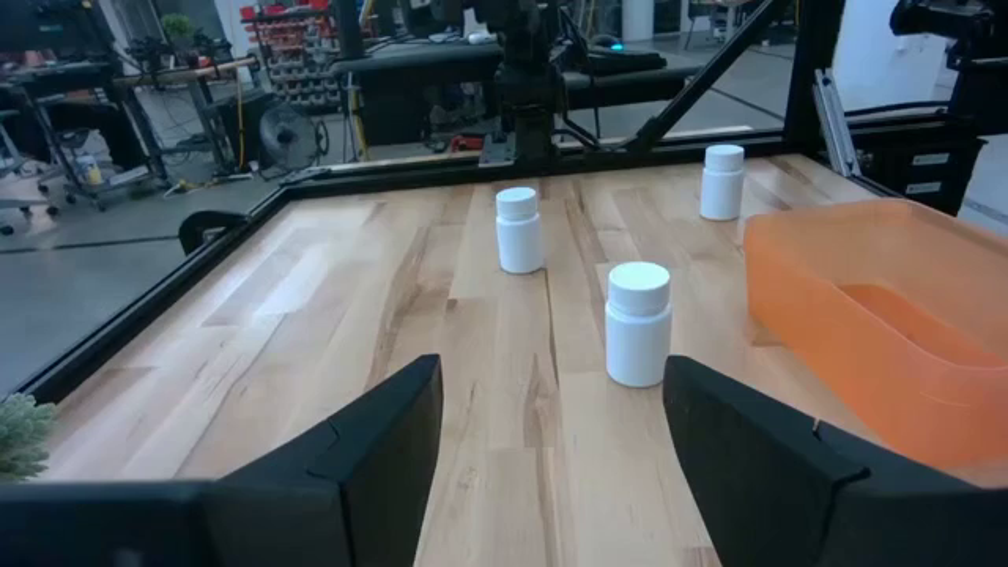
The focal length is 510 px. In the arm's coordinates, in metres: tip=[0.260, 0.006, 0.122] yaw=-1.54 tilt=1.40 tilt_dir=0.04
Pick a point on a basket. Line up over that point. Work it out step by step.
Basket: at (882, 340)
Where the gripper would land: below the image
Gap right in the image ≈ 0.168 m
Gap up in the image ≈ 0.120 m
Image right, in the arm's axes = (cos(yaw), sin(yaw)) = (cos(-1.54), sin(-1.54)) = (0.031, -1.000)
Image up, in the arm's axes = (-sin(yaw), cos(yaw)) = (1.000, 0.031)
Move = gap right × image right + gap up × image up = 0.168 × (0.031, -1.000) + 0.120 × (1.000, 0.031) = (0.125, -0.164) m
Goal = tip + move = (0.260, 0.006) + (0.125, -0.164) = (0.385, -0.158) m
Length of the move = √(0.125² + (-0.164)²) = 0.206 m
Lined up to begin with (within 0.02 m)? 0.206 ≥ 0.02, so no
